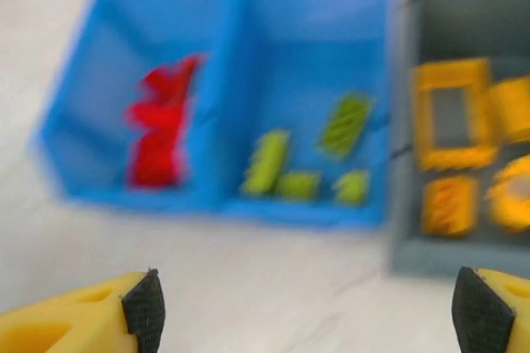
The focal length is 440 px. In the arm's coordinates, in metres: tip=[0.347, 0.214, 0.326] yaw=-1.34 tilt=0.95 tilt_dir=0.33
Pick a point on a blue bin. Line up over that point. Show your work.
Blue bin: pixel (283, 212)
Where the gripper would land: (358, 340)
Error right in the picture ≈ -0.055 m
Error up in the picture ≈ 0.097 m
Picture right, in the arm's axes = (cos(yaw), sin(yaw)) = (cos(-1.34), sin(-1.34)) = (0.229, -0.973)
Picture up, in the arm's axes = (-sin(yaw), cos(yaw)) = (0.973, 0.229)
Move = error right × picture right + error up × picture up = -0.055 × (0.229, -0.973) + 0.097 × (0.973, 0.229) = (0.082, 0.076) m
Goal = tip + move = (0.347, 0.214) + (0.082, 0.076) = (0.429, 0.290) m
Length of the move = √(0.082² + 0.076²) = 0.112 m
Already lined up (within 0.02 m)? 0.112 ≥ 0.02, so no
